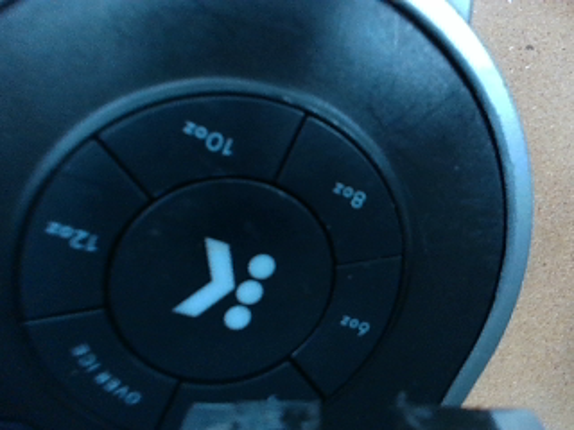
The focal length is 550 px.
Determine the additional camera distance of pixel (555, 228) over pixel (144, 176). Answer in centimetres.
40.3 centimeters
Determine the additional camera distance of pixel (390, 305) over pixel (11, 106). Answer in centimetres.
2.5 centimeters
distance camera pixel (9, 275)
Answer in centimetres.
8.6 centimeters
